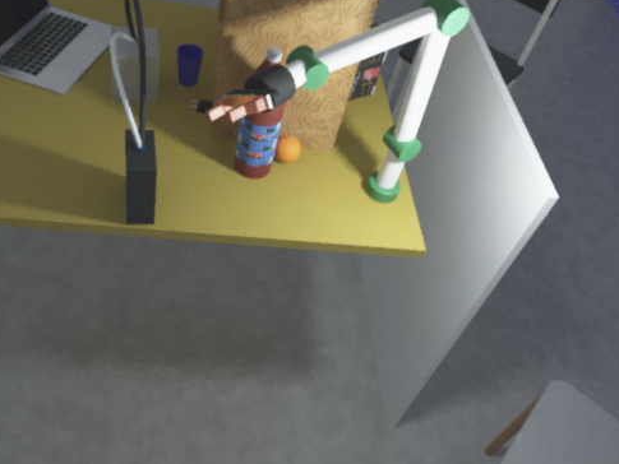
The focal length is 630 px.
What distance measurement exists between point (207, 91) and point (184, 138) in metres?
0.20

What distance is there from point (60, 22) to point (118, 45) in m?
0.33

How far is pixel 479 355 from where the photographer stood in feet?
7.65

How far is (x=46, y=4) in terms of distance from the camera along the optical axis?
1655 mm

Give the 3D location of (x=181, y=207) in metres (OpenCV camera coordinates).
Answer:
(-0.269, -0.053, 1.324)

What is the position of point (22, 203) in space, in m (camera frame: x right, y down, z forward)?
(-0.575, -0.057, 1.242)

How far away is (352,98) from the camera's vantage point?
1.69m

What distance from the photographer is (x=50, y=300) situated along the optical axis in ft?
6.89

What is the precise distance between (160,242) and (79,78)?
937 millimetres

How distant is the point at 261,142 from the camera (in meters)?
1.34

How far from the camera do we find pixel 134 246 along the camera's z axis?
91.17 inches

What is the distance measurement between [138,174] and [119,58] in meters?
0.40

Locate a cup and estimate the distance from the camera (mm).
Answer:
[189,64], 1527 mm

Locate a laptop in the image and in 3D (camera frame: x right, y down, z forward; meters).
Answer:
[21,23], at (-0.740, -0.535, 1.570)

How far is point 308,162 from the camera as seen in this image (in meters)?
1.50

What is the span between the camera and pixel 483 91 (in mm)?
1576
